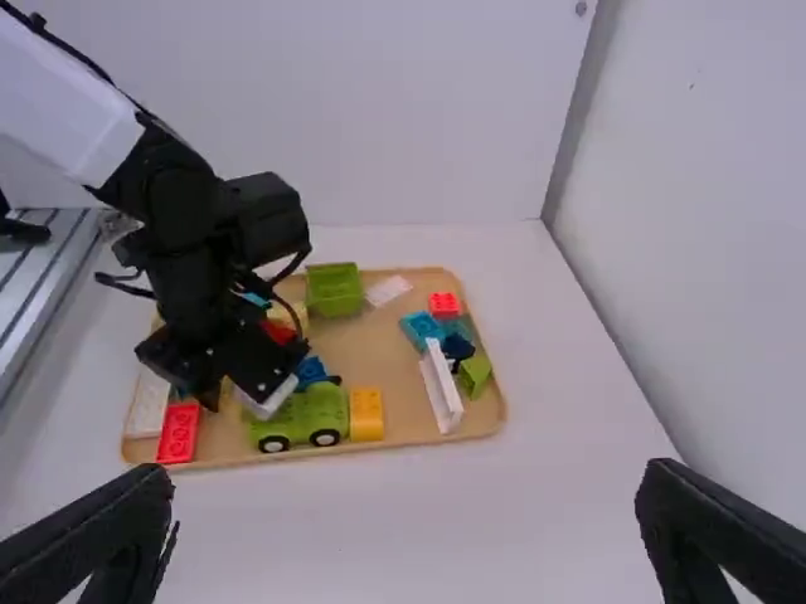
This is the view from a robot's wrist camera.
If a waterline drawn on the image rose steadily from its bottom edge, which of the green block at column 334, row 295 or the yellow block at column 365, row 399 would it reach first?
the yellow block
If a scanner read this picture from top to bottom, which of the yellow block at column 365, row 399 or the green block at column 334, row 295 would get scanned last?
the yellow block
